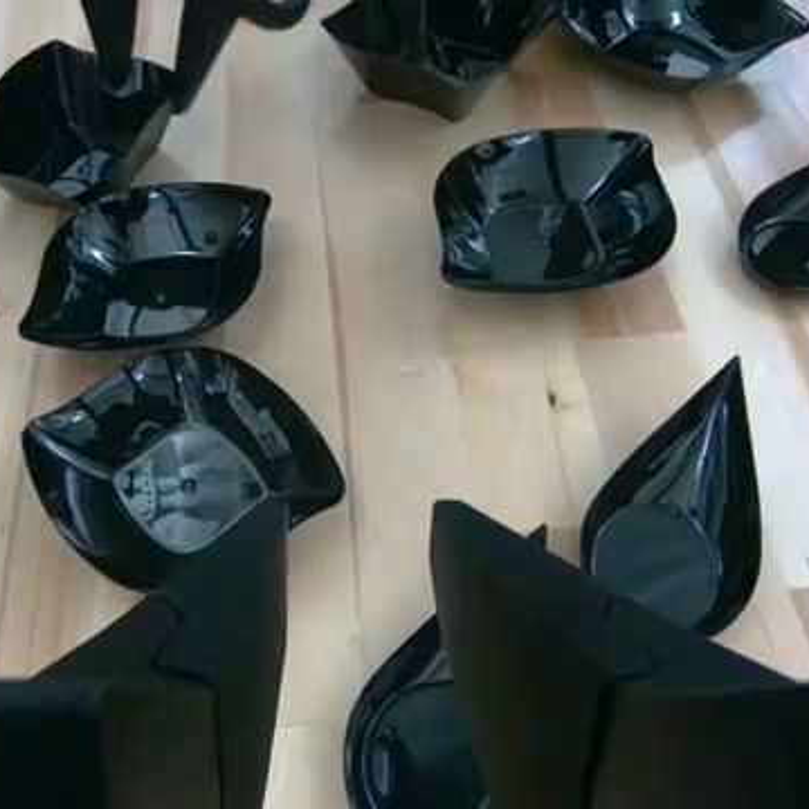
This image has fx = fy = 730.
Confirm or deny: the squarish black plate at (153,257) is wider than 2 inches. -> yes
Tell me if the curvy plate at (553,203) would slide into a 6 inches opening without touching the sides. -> yes
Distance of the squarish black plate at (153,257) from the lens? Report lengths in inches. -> about 11.5 inches
